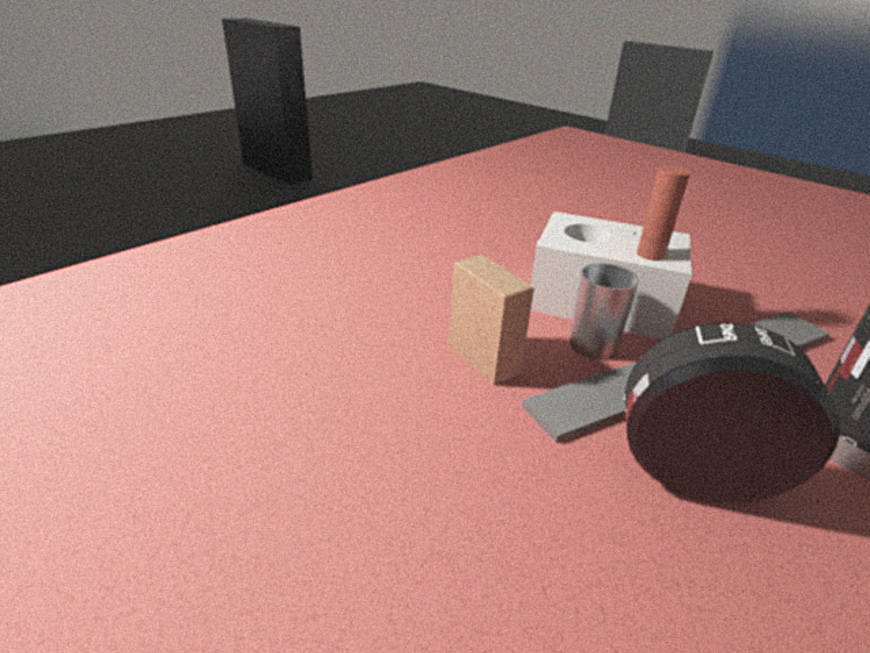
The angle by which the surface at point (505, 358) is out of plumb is 0 deg.
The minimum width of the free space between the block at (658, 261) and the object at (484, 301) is 57 mm.
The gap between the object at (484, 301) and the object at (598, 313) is 46 mm.
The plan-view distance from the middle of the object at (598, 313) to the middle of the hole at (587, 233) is 69 mm.
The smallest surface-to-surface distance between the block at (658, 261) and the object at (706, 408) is 111 mm.
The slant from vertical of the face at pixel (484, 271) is 89 deg.
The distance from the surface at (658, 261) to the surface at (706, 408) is 157 mm.
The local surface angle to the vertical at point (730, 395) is 0 deg.
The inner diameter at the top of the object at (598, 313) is 33 mm.
